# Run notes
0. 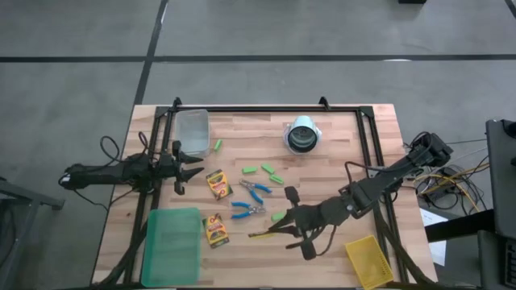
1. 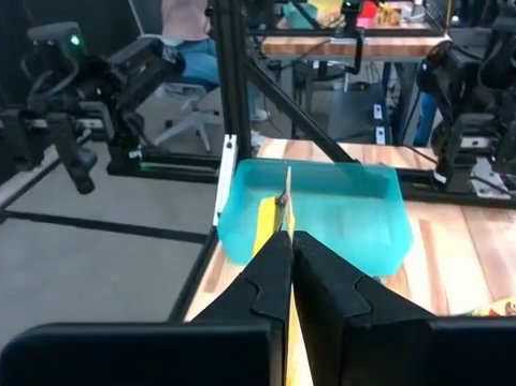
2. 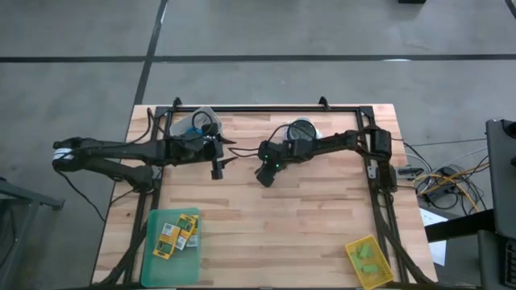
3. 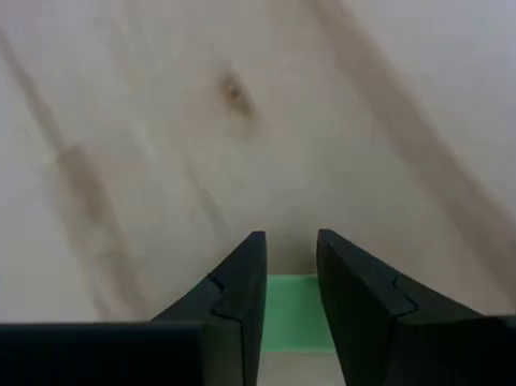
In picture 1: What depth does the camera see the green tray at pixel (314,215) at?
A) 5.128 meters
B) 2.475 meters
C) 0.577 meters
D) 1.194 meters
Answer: C)
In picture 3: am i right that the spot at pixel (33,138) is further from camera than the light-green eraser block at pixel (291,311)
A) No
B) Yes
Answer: B)
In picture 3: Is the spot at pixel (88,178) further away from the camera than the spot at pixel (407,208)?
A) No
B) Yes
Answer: B)
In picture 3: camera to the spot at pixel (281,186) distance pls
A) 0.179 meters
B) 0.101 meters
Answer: B)
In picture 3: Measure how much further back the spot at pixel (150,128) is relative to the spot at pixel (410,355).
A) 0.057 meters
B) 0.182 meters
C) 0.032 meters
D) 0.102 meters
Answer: A)
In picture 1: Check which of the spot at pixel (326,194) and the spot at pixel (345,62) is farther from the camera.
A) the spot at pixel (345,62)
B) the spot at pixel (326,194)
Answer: A)
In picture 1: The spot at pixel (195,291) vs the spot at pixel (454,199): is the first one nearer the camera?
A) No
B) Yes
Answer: B)
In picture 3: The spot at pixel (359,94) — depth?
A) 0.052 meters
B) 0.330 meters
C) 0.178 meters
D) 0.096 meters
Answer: D)
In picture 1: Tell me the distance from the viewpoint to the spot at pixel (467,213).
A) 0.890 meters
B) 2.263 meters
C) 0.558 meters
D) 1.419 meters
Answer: C)
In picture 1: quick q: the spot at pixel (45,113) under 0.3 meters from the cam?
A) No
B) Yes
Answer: A)
